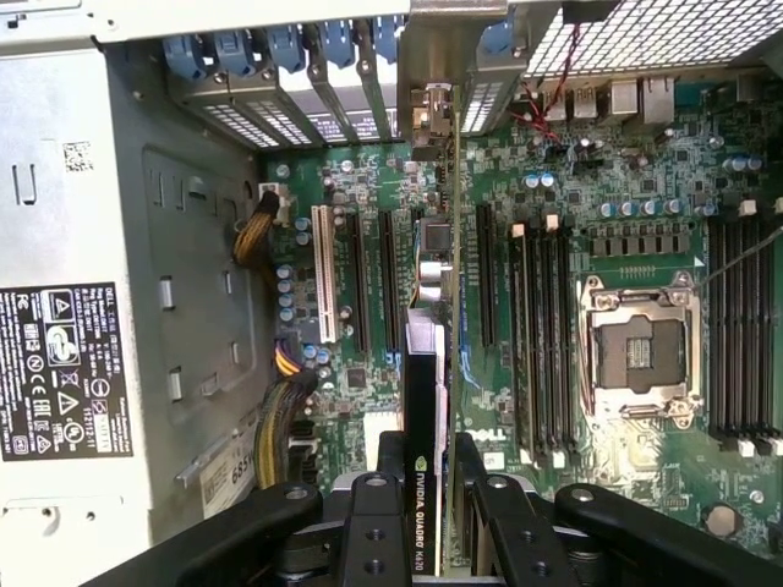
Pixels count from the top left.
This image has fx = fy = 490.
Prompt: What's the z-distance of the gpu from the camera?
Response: roughly 133 mm

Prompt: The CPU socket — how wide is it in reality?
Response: roughly 74 mm

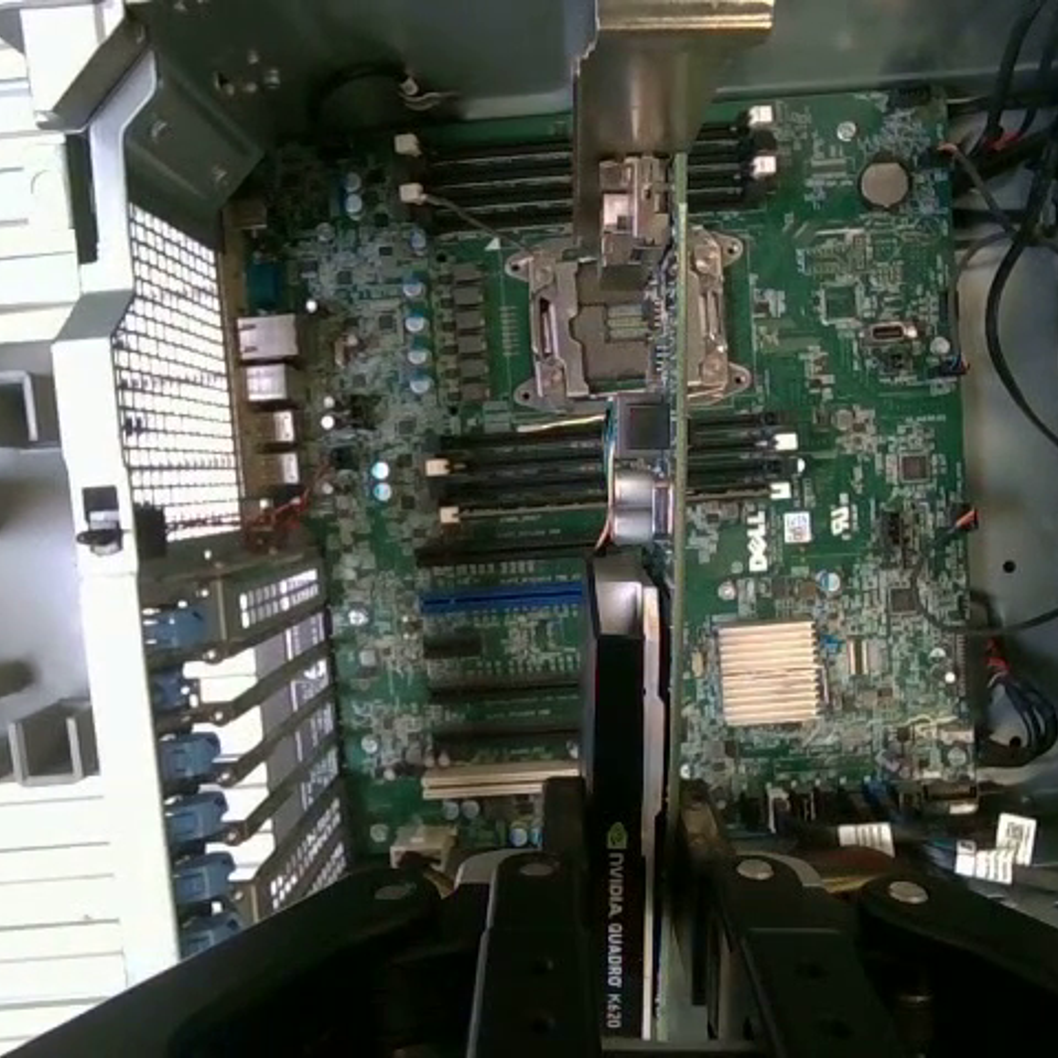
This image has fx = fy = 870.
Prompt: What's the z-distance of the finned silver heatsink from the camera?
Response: roughly 384 mm

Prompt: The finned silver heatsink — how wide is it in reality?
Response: roughly 42 mm

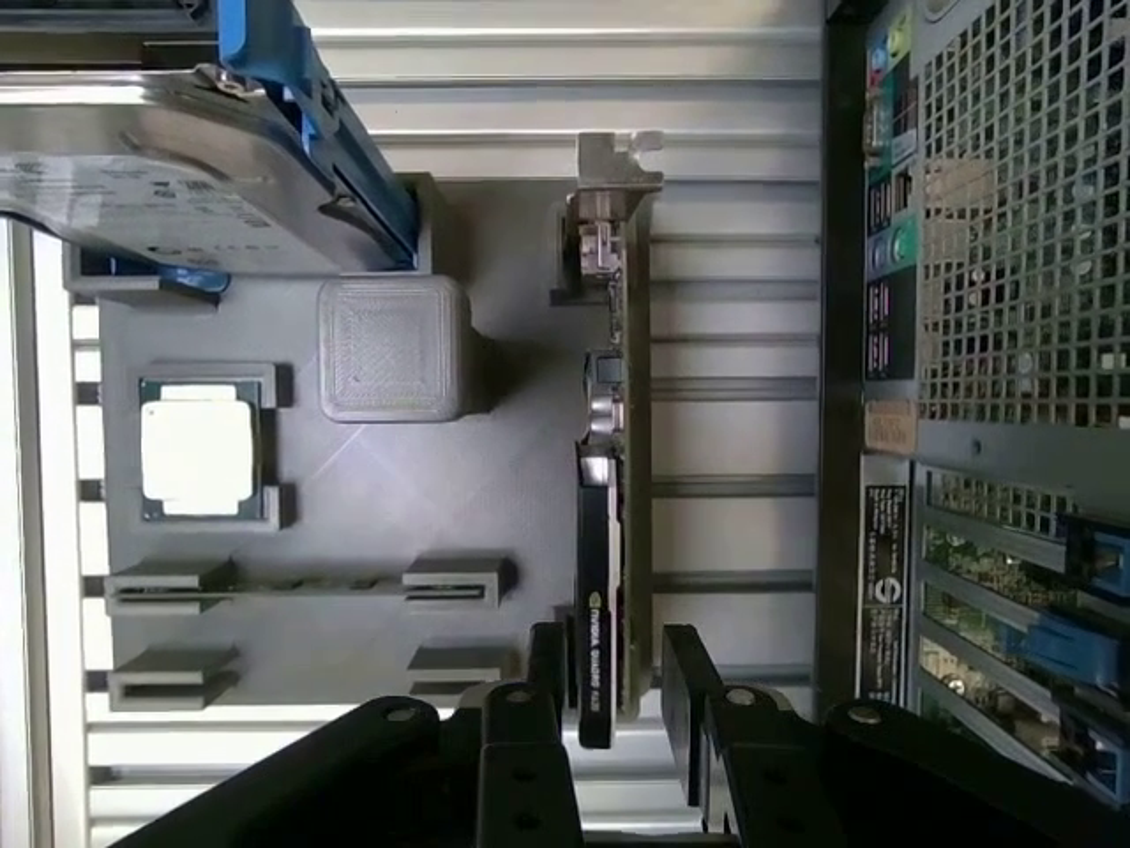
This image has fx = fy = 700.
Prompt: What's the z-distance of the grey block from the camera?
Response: roughly 136 mm

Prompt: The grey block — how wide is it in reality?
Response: roughly 29 mm

